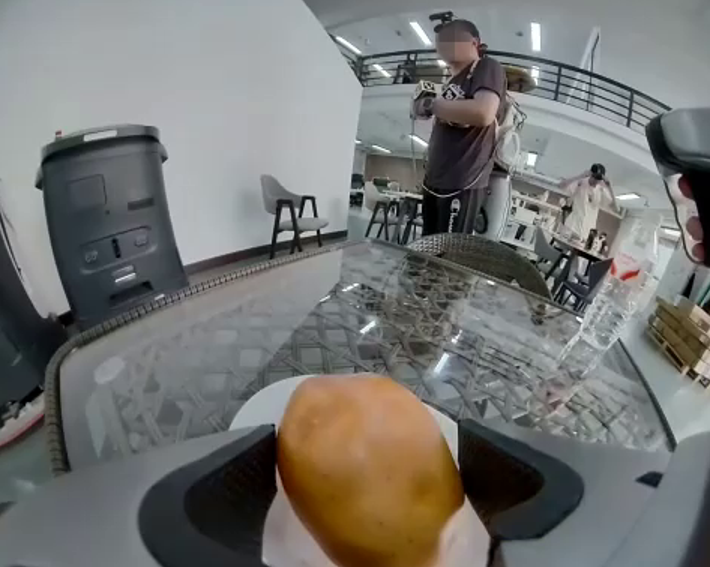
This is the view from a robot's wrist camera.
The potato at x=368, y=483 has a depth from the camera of 7cm.
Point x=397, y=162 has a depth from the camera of 715cm.
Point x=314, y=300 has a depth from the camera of 30cm.
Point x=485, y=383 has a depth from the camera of 19cm.
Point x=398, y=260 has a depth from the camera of 47cm.
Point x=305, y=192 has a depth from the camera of 250cm.
